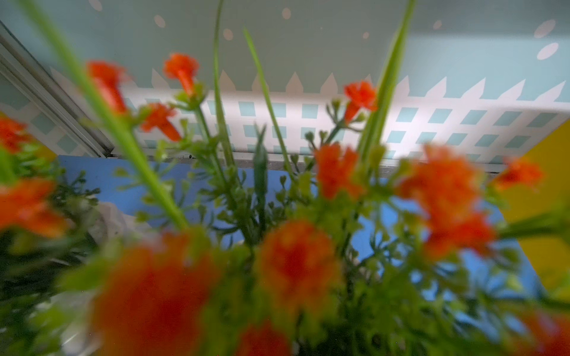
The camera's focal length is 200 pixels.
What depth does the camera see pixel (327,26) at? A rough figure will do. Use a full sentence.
The estimated depth of pixel (327,26) from the camera is 276 millimetres.
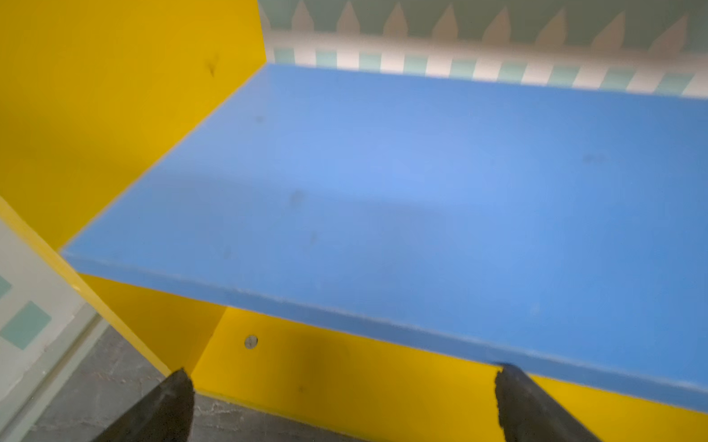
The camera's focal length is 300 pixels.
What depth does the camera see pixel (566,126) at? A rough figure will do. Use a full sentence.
The estimated depth of pixel (566,126) from the camera is 181 millimetres.
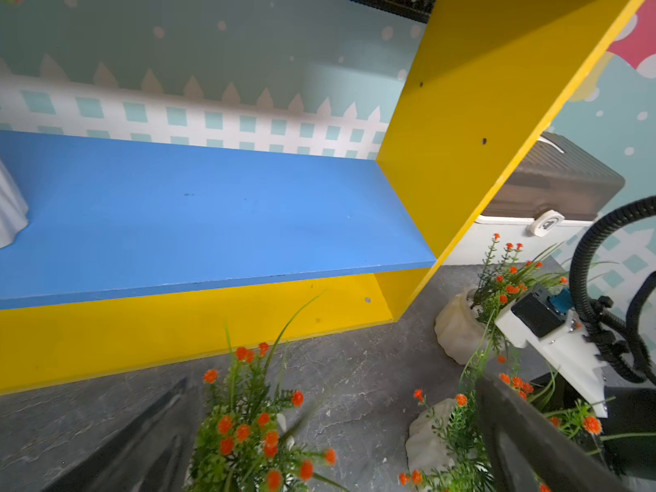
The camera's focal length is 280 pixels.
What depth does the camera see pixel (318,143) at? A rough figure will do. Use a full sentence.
The estimated depth of pixel (318,143) from the camera is 611 millimetres.
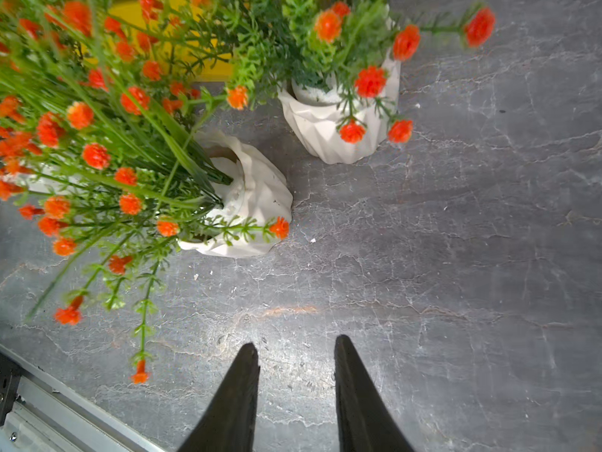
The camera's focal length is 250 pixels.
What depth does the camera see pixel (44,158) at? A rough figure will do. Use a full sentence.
The estimated depth of pixel (44,158) from the camera is 100 millimetres.
